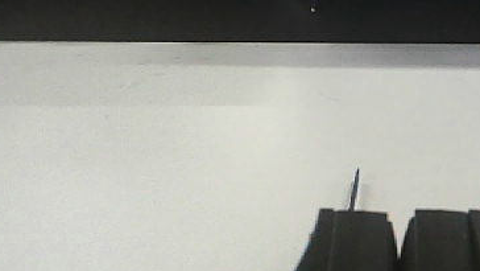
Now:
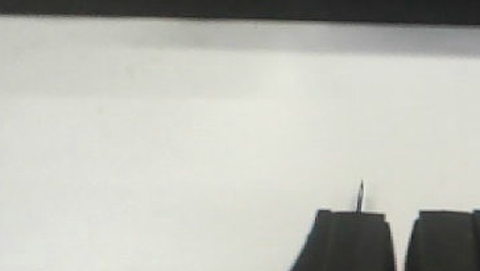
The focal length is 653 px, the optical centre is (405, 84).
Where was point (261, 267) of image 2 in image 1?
[258, 240]
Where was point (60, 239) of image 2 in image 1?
[63, 219]
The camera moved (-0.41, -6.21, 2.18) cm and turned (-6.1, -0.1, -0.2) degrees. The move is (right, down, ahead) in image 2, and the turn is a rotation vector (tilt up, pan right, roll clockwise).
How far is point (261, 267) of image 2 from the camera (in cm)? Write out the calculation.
Same point in image 1: (258, 240)
Lens distortion: small
Without the rotation = (258, 240) rotated by (6.1, 0.1, 0.2) degrees = (262, 168)
Parallax in y = 168 - 267 = -99 px
Pixels from centre = 168 - 84 = 84 px
Depth = (focal length · move down - pixels from centre · move ahead) / parallax = (653 · (-6.21) - 84 · 2.18) / (-99) = (-4055.13 - 183.12) / (-99) = -4238.25 / (-99) = 42.8 cm
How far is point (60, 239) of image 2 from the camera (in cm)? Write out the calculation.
Same point in image 1: (63, 219)
Lens distortion: small
Without the rotation = (63, 219) rotated by (6.1, 0.1, 0.2) degrees = (70, 147)
Parallax in y = 147 - 239 = -92 px
Pixels from centre = 147 - 84 = 63 px
Depth = (focal length · move down - pixels from centre · move ahead) / parallax = (653 · (-6.21) - 63 · 2.18) / (-92) = (-4055.13 - 137.34) / (-92) = -4192.47 / (-92) = 45.6 cm
